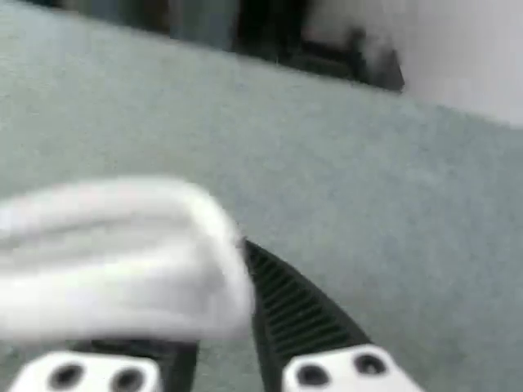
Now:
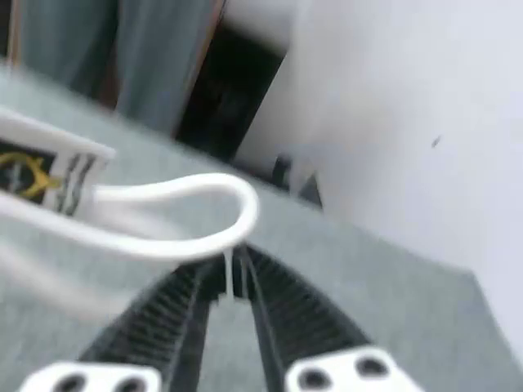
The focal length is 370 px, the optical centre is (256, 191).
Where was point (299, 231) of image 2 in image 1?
[366, 122]
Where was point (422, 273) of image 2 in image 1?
[515, 147]
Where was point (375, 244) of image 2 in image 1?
[458, 122]
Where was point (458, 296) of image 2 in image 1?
out of view
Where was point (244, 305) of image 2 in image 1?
[310, 209]
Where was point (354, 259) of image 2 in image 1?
[431, 143]
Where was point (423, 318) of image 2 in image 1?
[512, 198]
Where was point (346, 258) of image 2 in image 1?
[421, 144]
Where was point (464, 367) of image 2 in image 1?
out of view
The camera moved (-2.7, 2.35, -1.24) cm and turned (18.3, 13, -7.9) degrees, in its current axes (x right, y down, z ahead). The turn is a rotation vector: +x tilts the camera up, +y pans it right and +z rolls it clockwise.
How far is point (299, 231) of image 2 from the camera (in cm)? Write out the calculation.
Same point in image 1: (366, 122)
Lens distortion: small
Without the rotation = (366, 122) rotated by (-18.3, -13, 7.9) degrees = (278, 251)
Parallax in x = 278 − 299 = -21 px
Pixels from centre = 278 − 256 = 22 px
Depth = (focal length × move right − pixels from centre × move ahead) ÷ parallax = (370 × (-2.7) − 22 × (-1.24)) ÷ (-21) = (-999 − (-27.28)) ÷ (-21) = -971.72 ÷ (-21) = 46.3 cm
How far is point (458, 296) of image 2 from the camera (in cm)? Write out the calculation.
Same point in image 1: out of view, so can't triangulate
Estimated depth ≈ 51.3 cm
